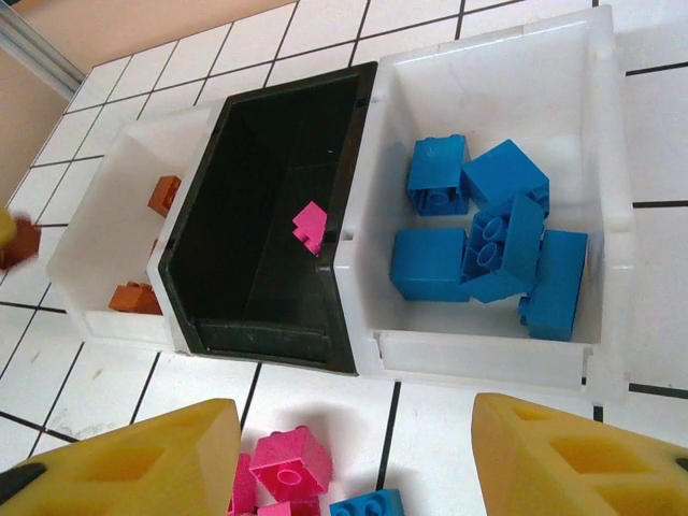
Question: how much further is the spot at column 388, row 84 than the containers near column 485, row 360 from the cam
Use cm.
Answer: ~5.6 centimeters

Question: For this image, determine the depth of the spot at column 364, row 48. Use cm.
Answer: ~39.9 centimeters

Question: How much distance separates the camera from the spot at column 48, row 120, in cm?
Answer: ~69.4 centimeters

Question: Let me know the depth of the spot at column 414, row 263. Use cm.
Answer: ~23.3 centimeters

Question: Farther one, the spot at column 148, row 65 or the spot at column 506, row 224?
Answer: the spot at column 148, row 65

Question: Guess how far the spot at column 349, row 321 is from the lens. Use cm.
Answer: ~20.9 centimeters

